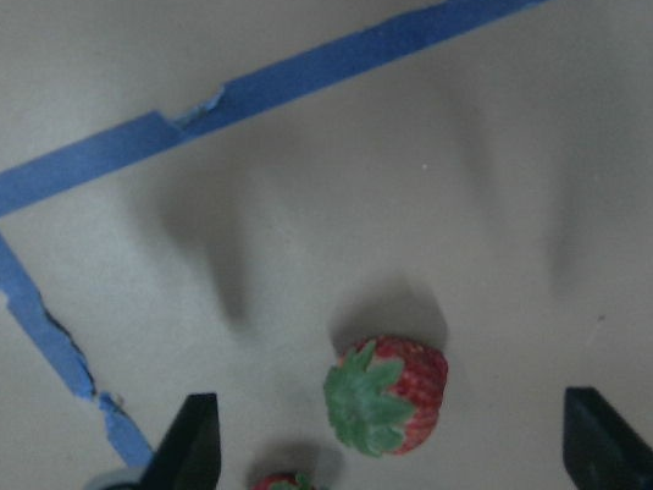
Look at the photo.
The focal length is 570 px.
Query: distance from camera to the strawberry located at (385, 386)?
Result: That's 0.147m.
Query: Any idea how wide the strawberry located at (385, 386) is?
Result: Something like 0.031m.
